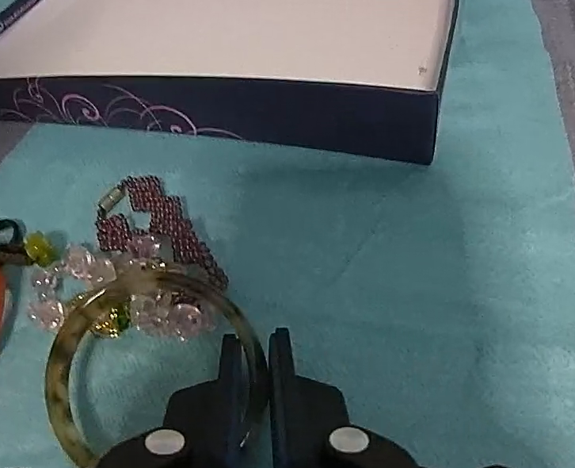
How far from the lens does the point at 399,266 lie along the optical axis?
144 millimetres

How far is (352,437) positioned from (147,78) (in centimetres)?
15.2

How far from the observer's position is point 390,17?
23.4cm

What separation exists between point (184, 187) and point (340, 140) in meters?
0.061

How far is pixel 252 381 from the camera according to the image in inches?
4.83

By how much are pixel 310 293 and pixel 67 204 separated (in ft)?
0.363

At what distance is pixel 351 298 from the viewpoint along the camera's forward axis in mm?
141

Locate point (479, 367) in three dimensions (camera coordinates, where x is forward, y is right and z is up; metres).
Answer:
(0.120, 0.052, -0.036)

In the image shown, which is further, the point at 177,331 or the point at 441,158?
the point at 441,158

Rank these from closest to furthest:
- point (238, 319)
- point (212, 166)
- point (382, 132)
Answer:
point (238, 319) → point (382, 132) → point (212, 166)

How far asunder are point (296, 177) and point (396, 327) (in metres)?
0.068

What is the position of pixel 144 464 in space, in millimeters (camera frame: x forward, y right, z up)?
(71, -23, -38)

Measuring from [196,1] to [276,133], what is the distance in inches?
6.14

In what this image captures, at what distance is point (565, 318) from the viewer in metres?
0.123

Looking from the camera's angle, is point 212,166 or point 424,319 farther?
point 212,166

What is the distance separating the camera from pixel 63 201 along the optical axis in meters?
0.188

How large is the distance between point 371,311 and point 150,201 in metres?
0.092

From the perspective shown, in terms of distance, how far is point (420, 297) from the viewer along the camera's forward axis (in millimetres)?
137

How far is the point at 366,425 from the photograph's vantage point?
0.117 meters

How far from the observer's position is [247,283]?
15.0cm

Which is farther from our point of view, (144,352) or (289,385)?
(144,352)

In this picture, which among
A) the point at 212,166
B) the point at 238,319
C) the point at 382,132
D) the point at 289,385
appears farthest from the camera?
the point at 212,166

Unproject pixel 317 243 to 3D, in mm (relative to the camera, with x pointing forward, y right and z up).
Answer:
(155, 10, -3)
